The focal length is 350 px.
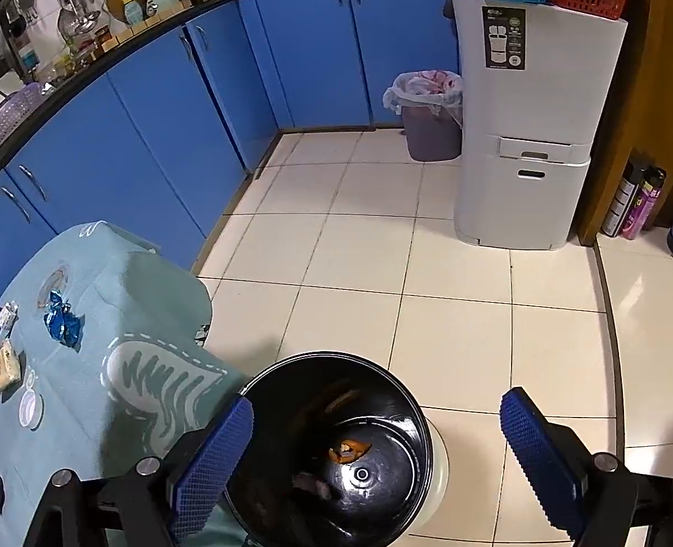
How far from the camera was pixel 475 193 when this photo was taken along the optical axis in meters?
0.840

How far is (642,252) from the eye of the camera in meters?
0.757

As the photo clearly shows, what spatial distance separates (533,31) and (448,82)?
0.696 metres

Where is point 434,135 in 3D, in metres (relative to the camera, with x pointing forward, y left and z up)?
(1.145, -0.341, 0.502)

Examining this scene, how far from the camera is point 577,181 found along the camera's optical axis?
0.684m

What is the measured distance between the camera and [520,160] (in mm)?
698

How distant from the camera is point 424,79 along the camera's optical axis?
108.5 centimetres

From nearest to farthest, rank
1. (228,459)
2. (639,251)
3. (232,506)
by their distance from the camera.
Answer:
1. (228,459)
2. (232,506)
3. (639,251)

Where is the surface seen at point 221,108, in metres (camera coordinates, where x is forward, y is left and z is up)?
(1.137, 0.437, 0.612)

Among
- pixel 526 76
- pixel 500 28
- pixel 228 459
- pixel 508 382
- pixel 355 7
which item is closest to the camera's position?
pixel 228 459

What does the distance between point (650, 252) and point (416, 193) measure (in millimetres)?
828

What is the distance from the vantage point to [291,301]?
988 mm

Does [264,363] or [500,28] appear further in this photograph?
[264,363]

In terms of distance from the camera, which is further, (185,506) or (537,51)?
(537,51)

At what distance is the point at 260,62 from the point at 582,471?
1.610 metres

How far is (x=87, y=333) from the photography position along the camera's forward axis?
26.8 cm

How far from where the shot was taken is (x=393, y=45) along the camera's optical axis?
3.586ft

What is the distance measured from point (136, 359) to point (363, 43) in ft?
4.286

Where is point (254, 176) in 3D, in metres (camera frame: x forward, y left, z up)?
(1.420, 0.358, 0.416)

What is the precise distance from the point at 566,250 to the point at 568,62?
59.6cm

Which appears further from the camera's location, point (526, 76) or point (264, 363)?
point (264, 363)

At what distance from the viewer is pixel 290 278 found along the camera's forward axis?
3.415ft

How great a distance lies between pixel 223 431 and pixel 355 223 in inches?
41.46
